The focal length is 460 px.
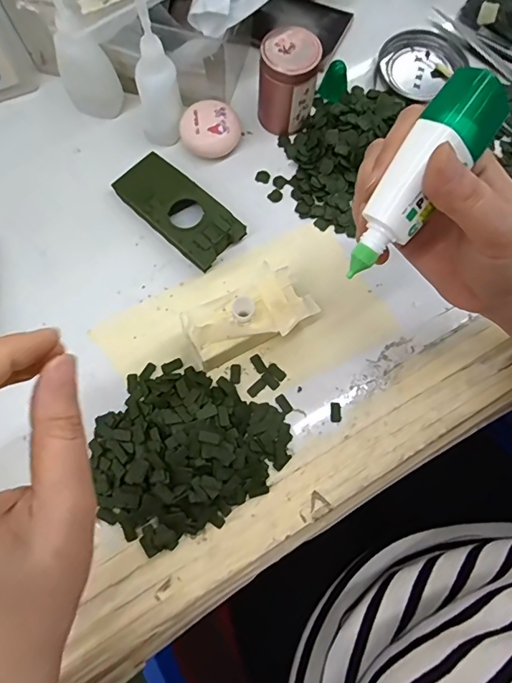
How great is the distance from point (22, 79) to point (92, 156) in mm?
96

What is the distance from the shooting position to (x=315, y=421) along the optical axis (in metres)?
0.322

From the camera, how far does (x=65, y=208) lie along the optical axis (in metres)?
0.370

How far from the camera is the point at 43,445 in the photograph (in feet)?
0.546

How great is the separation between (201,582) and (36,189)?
32.5 centimetres

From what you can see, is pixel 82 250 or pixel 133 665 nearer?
pixel 133 665

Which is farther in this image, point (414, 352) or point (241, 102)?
point (241, 102)

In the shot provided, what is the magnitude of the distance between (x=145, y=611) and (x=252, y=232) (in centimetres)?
27.5

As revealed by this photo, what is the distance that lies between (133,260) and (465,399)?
26.8 cm

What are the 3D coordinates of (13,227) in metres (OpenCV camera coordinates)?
(-0.194, -0.092, 0.364)

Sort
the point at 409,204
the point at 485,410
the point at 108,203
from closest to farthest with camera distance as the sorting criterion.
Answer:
the point at 409,204
the point at 485,410
the point at 108,203

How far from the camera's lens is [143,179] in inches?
14.03

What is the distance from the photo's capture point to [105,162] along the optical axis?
37.8cm

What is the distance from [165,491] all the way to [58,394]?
0.139 m

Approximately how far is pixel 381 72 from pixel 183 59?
177 millimetres

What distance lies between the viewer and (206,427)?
0.973 feet

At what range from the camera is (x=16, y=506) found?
0.536 feet

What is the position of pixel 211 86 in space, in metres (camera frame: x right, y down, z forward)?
(-0.035, -0.205, 0.366)

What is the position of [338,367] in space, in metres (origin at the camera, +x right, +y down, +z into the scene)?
(0.061, 0.019, 0.334)

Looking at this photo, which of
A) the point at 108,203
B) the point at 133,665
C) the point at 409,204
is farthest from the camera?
the point at 108,203

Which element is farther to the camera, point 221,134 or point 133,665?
point 221,134

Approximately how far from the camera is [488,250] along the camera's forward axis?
21.6cm

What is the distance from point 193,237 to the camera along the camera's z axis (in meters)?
0.335
